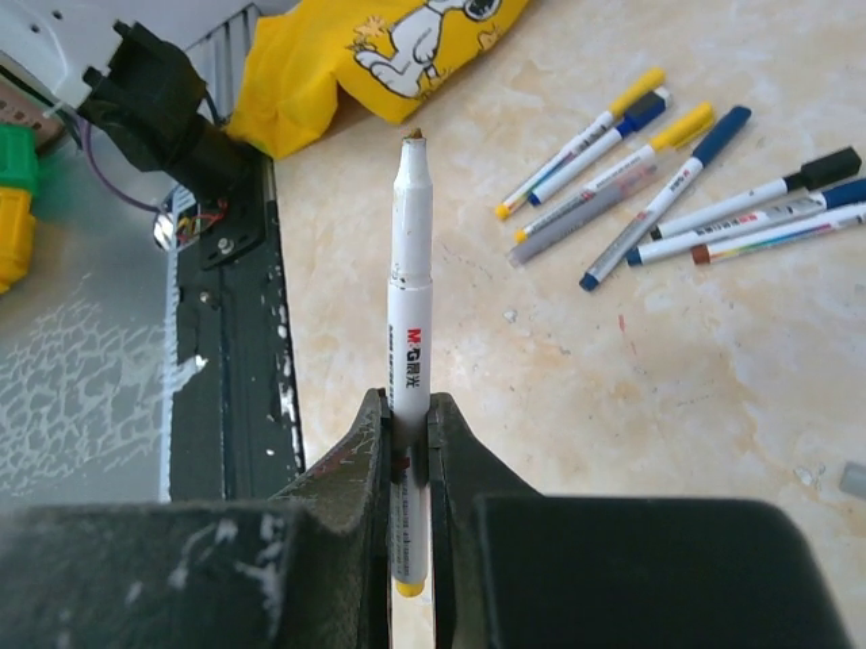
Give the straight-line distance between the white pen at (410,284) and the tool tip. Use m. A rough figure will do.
The Euclidean distance from the gripper fingertips to the white pen at (410,284) is 0.05 m.
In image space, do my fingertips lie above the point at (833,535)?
Yes.
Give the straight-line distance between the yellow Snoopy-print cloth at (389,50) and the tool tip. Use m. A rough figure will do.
The Euclidean distance from the gripper fingertips to the yellow Snoopy-print cloth is 0.34 m.
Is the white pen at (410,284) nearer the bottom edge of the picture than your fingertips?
No.
